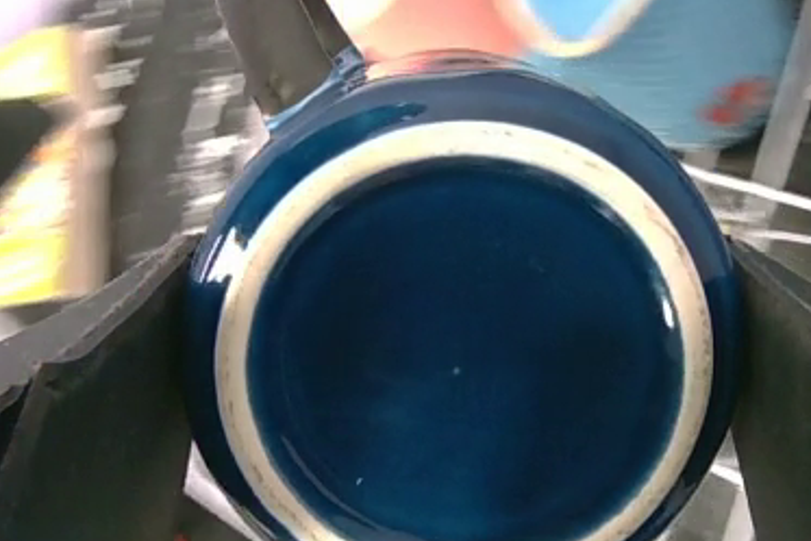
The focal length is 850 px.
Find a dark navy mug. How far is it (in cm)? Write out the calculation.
Position in the image: (468, 357)
Endpoints: (189, 267), (739, 316)
Apparent span = sqrt((739 - 189)^2 + (316 - 267)^2) = 552 px
True span ≈ 7.8 cm
Distance from the camera = focal length * true span / apparent span = 850 * 7.8 / 552 = 12.0 cm
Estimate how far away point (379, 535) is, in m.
0.119
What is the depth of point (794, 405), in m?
0.106
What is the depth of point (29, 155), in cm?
30.3
